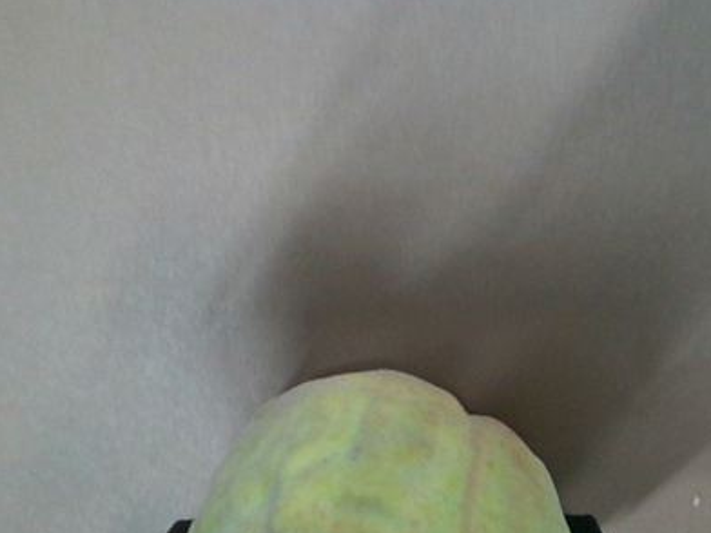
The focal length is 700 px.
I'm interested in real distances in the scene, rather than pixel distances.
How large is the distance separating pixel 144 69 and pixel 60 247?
0.156 ft

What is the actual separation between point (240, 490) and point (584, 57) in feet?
0.342

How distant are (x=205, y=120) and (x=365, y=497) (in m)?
0.089

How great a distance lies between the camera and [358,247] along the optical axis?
0.157 m

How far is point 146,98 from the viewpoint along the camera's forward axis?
0.158 metres

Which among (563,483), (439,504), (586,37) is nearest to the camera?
(439,504)

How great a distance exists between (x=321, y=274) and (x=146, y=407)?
0.195 feet

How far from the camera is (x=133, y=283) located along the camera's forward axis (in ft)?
0.563

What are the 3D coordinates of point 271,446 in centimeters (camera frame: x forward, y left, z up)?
(12.5, 1.5, -3.2)

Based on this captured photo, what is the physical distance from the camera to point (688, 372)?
14.9 cm

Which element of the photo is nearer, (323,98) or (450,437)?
(450,437)

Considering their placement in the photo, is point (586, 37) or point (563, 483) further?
point (563, 483)

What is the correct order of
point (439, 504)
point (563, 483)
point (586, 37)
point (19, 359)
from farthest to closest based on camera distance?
point (19, 359) → point (563, 483) → point (586, 37) → point (439, 504)

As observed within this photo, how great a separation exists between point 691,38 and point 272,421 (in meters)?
0.110

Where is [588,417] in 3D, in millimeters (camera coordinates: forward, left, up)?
(156, -54, -35)

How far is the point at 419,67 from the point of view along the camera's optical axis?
0.144 m

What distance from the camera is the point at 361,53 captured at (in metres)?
0.146

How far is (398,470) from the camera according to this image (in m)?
0.116

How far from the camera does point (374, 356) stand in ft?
0.532

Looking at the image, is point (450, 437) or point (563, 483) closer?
point (450, 437)

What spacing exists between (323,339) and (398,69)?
6.3 cm

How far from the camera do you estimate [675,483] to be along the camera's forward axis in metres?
0.158

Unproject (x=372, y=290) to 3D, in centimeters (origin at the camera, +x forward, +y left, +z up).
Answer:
(15.9, -0.4, -0.6)
